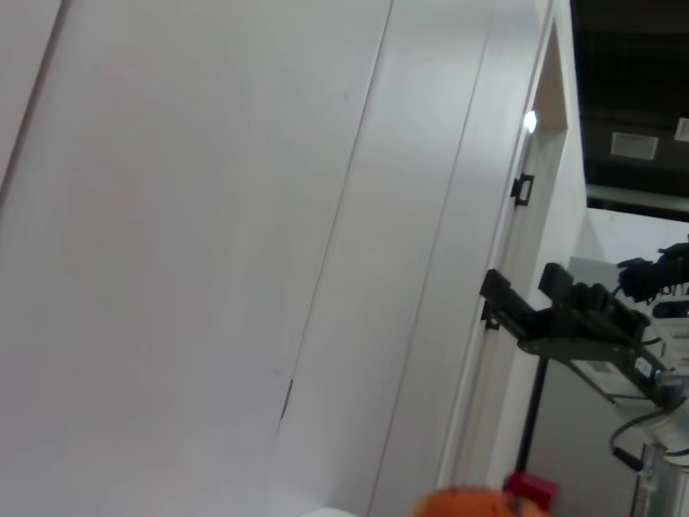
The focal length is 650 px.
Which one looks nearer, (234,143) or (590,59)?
(234,143)

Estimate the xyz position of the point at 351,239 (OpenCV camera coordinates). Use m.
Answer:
(0.015, -0.023, 0.692)

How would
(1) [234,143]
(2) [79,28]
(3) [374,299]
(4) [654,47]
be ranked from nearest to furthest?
(2) [79,28] → (1) [234,143] → (3) [374,299] → (4) [654,47]

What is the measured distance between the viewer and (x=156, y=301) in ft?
1.518

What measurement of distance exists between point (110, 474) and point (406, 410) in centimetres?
55.7

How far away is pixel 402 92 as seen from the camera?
73.1 centimetres

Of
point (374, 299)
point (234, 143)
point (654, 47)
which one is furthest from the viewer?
point (654, 47)

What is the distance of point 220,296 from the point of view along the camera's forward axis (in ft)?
1.715

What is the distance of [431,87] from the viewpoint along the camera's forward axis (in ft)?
2.633

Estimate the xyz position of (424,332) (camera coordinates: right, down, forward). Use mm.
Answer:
(128, 104, 959)

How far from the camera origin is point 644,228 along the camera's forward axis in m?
2.036

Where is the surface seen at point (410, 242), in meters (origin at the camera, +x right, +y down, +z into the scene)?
(0.095, -0.024, 0.847)

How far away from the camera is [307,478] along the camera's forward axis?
71.5 centimetres

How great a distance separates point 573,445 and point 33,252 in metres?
1.699

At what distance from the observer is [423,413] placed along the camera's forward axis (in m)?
1.022

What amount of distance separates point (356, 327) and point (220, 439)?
23.3 cm

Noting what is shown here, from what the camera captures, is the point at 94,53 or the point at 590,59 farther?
the point at 590,59

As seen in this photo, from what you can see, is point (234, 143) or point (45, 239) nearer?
point (45, 239)

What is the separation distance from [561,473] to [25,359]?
1673 millimetres

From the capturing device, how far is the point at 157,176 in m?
0.429

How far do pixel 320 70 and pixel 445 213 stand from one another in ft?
1.331

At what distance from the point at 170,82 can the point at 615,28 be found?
300.1 cm

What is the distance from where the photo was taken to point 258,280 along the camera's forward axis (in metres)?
0.563
